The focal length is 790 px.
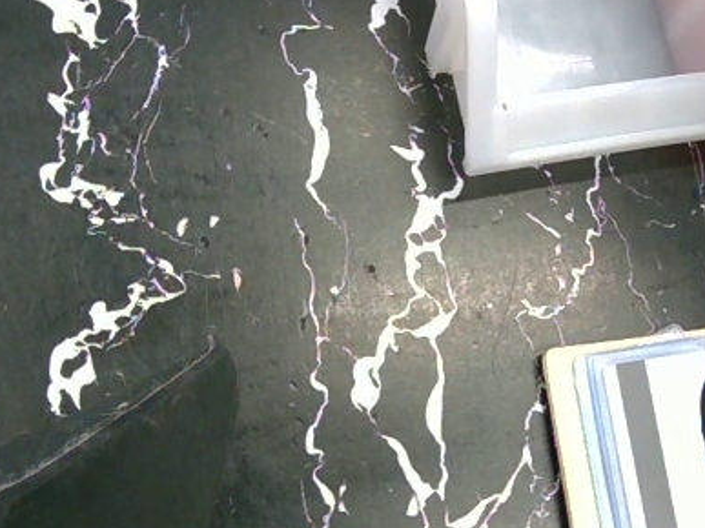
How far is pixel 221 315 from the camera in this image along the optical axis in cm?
30.8

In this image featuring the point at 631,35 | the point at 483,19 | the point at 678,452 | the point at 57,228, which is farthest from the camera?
the point at 631,35

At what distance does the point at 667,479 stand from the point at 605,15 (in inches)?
7.92

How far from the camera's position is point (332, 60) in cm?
33.2

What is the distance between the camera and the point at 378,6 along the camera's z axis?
13.33 inches

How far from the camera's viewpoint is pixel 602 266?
1.041 feet

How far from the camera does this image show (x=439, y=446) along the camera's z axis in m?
0.300

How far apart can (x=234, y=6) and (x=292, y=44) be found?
28 millimetres

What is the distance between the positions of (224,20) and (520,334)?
17.5cm

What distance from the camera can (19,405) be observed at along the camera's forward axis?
299mm

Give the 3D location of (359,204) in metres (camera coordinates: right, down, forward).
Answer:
(0.004, -0.024, 0.319)

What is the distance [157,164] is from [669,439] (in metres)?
0.226

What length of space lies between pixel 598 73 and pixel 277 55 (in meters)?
0.136

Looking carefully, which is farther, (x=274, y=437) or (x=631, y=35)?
(x=631, y=35)

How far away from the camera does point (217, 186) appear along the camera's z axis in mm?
319

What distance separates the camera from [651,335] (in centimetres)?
31.1

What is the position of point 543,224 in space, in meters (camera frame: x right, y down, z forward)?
(0.080, -0.016, 0.320)

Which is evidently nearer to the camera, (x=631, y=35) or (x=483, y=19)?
(x=483, y=19)

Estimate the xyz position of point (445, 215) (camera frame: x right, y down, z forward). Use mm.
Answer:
(39, -20, 320)

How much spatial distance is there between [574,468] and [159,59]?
229mm

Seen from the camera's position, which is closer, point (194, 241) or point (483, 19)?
point (483, 19)

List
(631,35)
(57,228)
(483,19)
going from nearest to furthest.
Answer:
(483,19) < (57,228) < (631,35)

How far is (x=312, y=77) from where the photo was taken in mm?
330
